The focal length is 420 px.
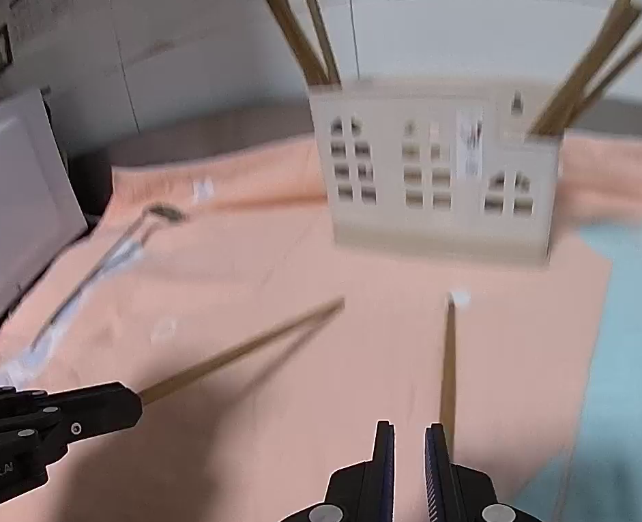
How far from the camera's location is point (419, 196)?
31.6cm

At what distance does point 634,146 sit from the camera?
0.343m

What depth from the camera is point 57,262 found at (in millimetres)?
452

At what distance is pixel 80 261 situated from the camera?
1.470 feet

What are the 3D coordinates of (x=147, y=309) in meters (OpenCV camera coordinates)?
(-0.160, 0.038, 0.360)

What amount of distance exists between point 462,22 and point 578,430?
1.299 feet

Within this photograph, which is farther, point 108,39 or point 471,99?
point 108,39

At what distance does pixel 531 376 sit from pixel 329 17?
41.0 centimetres

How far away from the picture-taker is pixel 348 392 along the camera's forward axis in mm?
238

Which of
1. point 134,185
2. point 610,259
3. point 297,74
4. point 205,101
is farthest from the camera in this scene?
point 134,185

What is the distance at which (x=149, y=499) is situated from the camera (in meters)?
0.198

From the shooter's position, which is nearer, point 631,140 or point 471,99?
point 471,99

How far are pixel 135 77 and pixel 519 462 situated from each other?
61.7 centimetres

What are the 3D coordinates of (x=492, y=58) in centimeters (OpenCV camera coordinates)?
(16.7, -22.3, 38.4)

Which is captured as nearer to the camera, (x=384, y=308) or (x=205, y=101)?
(x=384, y=308)

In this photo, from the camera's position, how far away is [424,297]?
11.78 inches

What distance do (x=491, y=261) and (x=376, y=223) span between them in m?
0.100

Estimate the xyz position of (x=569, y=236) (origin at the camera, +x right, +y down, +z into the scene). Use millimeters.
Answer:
(224, -30, 336)

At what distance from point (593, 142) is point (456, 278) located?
0.230 metres

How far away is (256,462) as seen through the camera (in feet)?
0.682

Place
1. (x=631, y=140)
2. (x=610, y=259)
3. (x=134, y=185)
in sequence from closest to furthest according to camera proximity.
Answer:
1. (x=610, y=259)
2. (x=631, y=140)
3. (x=134, y=185)

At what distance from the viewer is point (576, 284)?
10.99 inches

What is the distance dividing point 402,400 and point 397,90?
0.206 m
